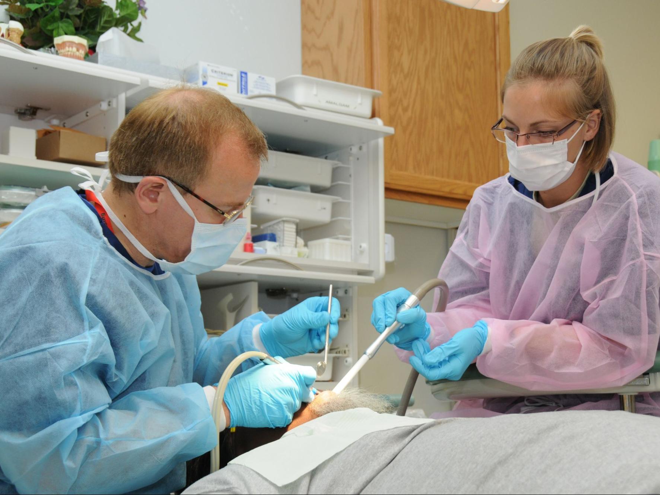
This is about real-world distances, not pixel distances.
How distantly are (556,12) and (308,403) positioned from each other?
9.58 ft

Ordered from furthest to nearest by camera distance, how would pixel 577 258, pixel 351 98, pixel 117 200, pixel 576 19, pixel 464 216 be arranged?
pixel 576 19 → pixel 351 98 → pixel 464 216 → pixel 577 258 → pixel 117 200

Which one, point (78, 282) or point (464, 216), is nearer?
point (78, 282)

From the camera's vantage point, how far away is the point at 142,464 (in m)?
1.09

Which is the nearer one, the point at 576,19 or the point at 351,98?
the point at 351,98

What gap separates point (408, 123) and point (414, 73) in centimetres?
19

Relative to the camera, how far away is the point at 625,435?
31.6 inches

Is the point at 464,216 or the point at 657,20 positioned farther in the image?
the point at 657,20

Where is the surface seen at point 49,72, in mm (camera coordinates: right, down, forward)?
(-733, -459, 1902)

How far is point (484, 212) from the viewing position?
1760 mm

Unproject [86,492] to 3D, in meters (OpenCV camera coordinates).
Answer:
(-0.36, 0.36, 1.07)

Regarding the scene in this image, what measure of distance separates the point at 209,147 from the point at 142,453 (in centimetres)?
52

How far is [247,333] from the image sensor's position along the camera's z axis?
62.3 inches

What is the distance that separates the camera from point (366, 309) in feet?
10.00

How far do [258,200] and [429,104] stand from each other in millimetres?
836

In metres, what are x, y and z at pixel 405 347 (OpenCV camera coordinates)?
(0.17, 0.22, 1.60)

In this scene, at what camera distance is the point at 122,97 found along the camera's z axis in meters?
2.02

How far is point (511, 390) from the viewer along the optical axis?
151cm

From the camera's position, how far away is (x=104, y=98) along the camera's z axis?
2072 mm

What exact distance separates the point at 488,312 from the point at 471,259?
0.44 ft

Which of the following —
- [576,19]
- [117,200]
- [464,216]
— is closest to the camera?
[117,200]

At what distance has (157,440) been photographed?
3.56 ft

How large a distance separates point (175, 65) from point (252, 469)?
6.10ft
